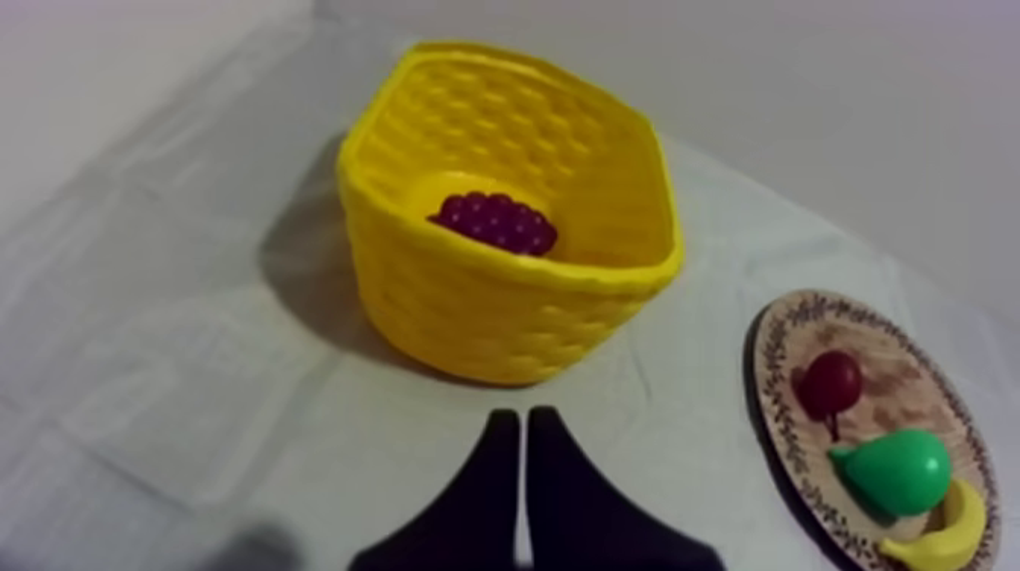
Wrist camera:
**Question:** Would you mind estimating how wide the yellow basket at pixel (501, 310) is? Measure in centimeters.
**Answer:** Around 18.2 centimeters across.

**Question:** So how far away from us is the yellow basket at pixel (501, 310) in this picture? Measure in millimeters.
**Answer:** Somewhere near 287 millimeters.

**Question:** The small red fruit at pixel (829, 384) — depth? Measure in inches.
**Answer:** The small red fruit at pixel (829, 384) sits about 15.5 inches away.

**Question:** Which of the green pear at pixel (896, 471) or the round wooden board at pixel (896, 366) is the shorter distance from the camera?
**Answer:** It looks like the green pear is nearer.

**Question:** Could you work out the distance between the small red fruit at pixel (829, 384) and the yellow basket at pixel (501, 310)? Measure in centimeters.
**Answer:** Just about 27.5 centimeters.

